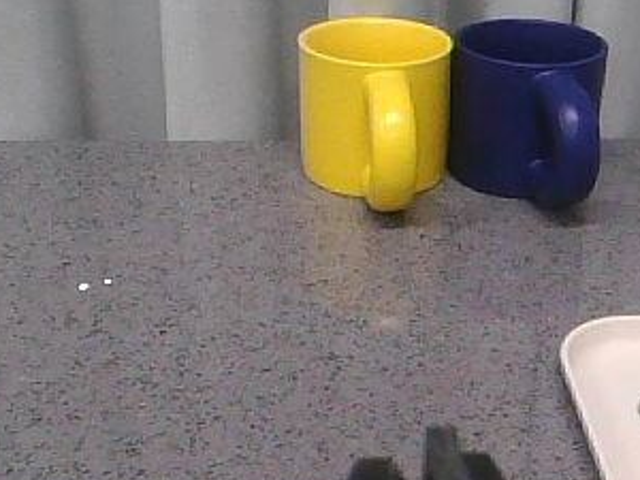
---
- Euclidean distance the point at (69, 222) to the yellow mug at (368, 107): 6.8 inches
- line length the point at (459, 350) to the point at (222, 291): 4.8 inches
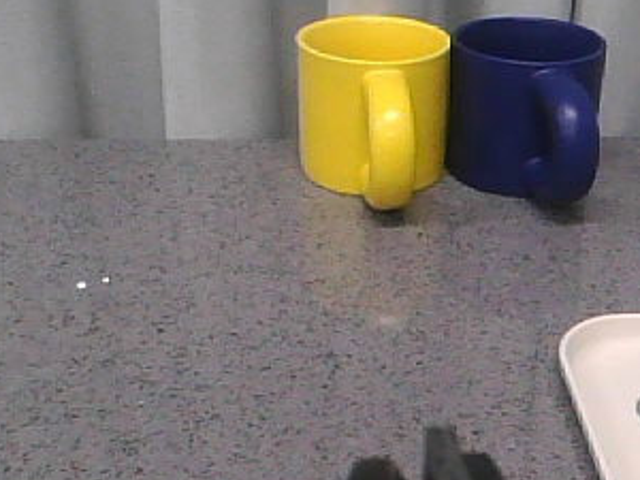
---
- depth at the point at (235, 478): 15.3 inches
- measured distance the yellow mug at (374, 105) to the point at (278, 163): 4.4 inches
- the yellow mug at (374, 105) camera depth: 21.8 inches
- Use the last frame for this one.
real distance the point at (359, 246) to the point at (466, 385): 5.2 inches
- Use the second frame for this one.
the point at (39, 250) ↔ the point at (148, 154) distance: 5.0 inches
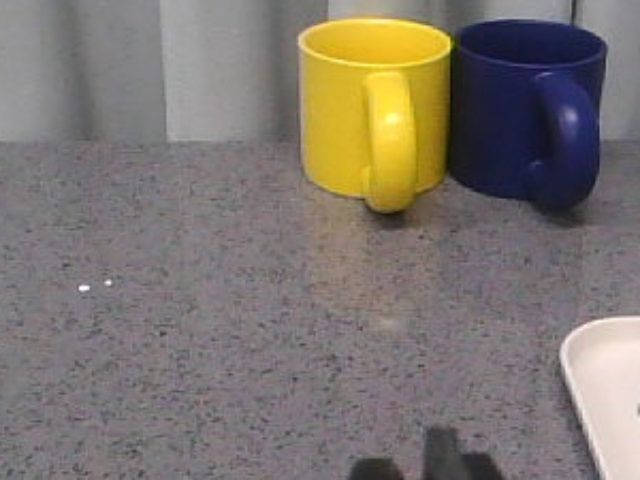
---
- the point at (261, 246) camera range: 21.8 inches
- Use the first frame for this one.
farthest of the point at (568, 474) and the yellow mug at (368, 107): the yellow mug at (368, 107)
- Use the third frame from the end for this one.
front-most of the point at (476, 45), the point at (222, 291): the point at (222, 291)
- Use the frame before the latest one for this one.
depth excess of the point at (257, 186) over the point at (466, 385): 7.1 inches
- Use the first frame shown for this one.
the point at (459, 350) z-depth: 18.1 inches
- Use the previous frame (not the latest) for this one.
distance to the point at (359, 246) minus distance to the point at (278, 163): -3.9 inches
